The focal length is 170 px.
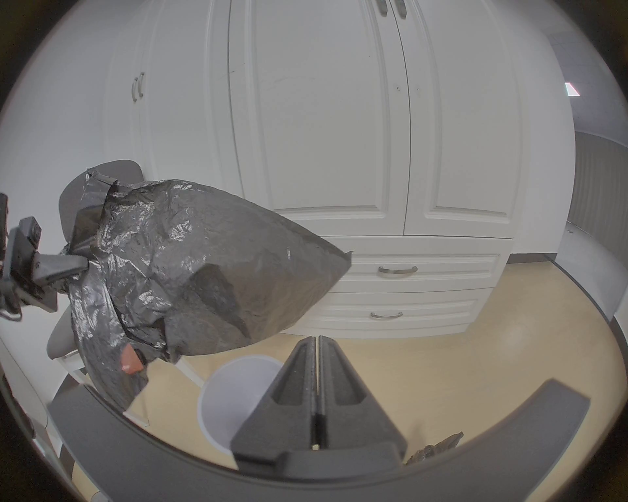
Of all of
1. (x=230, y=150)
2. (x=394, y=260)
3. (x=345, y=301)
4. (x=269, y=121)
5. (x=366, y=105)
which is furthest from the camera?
(x=345, y=301)

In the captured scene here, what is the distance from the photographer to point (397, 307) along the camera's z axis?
50.2 centimetres

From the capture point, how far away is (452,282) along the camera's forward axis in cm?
42.5

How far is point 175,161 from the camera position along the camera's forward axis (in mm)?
376

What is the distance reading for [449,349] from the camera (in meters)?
0.49

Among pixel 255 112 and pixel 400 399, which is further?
pixel 400 399

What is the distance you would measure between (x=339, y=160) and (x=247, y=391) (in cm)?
61.3

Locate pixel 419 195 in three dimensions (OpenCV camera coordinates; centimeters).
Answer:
(24.2, -13.0, 34.0)

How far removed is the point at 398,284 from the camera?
457 mm

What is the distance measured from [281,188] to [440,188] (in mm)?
373

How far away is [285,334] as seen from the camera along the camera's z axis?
668mm

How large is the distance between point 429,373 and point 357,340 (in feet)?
0.98

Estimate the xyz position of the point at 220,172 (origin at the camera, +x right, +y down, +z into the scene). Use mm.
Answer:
(-240, -206, 380)

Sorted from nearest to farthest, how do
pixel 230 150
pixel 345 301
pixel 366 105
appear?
pixel 366 105 → pixel 230 150 → pixel 345 301

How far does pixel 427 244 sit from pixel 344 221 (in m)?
0.23

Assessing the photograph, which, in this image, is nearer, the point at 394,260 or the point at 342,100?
the point at 342,100

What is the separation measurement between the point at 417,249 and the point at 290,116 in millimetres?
435

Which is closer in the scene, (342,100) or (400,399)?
(342,100)

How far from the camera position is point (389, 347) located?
1.858 feet

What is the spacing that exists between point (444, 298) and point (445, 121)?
0.50 metres

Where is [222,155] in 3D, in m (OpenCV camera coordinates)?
(-0.228, -0.242, 0.358)

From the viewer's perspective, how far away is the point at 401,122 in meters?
0.28

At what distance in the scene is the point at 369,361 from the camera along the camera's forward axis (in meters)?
0.53
